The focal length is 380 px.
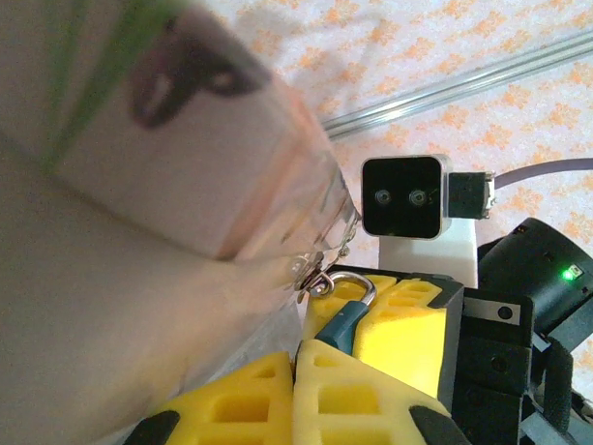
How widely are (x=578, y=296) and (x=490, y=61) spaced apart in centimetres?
69.1

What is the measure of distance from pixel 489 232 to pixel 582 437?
0.53m

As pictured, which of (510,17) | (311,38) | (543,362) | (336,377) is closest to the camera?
(336,377)

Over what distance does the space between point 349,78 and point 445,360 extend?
683mm

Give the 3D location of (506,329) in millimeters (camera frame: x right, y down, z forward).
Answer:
(93, 48, 169)

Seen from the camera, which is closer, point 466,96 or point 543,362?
point 543,362

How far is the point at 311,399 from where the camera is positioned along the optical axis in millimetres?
65

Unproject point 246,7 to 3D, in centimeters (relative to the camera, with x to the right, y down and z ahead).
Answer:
(-7.1, -30.3, 53.3)

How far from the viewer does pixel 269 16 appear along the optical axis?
1.830 feet

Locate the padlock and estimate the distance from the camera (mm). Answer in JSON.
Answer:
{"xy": [336, 325], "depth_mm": 114}

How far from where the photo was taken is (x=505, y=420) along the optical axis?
152 millimetres

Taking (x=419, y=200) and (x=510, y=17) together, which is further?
(x=510, y=17)

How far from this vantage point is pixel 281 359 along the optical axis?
8.4 cm

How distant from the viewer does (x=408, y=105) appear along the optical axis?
31.92 inches

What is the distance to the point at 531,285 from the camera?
235mm

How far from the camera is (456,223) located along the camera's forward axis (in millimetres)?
198

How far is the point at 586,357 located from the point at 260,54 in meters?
0.73

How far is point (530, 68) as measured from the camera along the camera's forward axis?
749 millimetres
